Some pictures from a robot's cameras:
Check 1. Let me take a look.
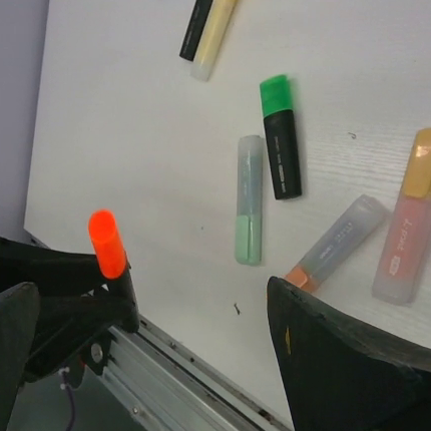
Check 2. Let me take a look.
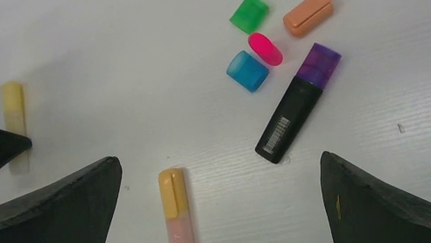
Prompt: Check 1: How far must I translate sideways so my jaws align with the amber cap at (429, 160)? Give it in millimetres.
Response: 169 to the right

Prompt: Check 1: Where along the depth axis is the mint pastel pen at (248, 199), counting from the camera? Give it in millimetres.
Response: 356

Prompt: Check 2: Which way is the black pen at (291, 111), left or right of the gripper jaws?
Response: right

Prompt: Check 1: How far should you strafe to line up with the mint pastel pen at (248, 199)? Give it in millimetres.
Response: 81 to the right

